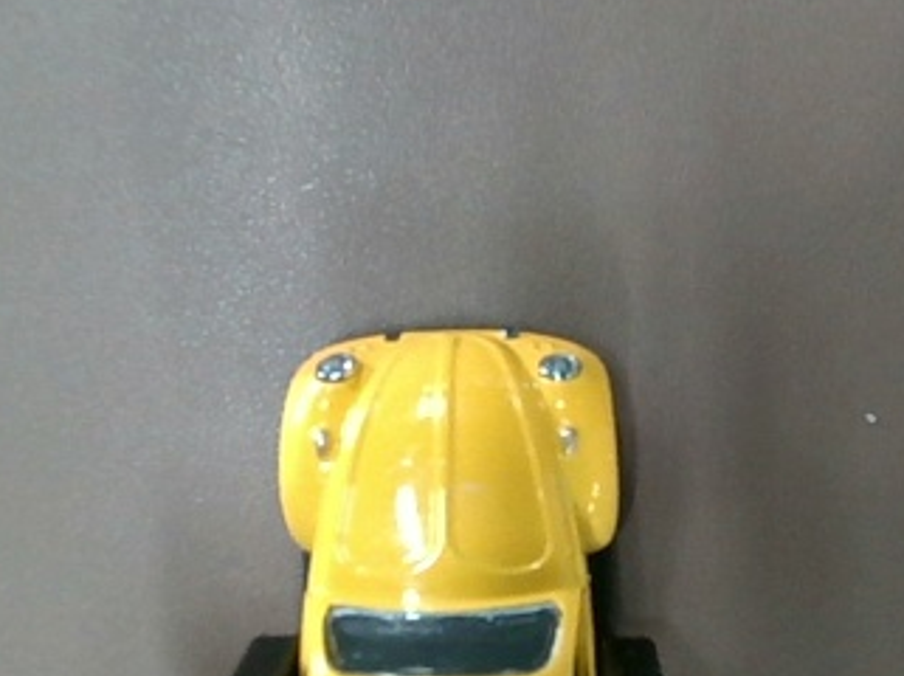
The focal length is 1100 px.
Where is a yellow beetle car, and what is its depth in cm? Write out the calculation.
Pixel: (443, 454)
Edges: (304, 639), (596, 637)
Size in the image = √((596 − 304)² + (639 − 637)²) = 292 px
True size ≈ 3.7 cm
Depth = focal length × true size ÷ size in the image = 1100 × 3.7 ÷ 292 = 13.9 cm
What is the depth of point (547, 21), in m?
0.163
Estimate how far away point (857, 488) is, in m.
0.162
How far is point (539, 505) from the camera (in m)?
0.141
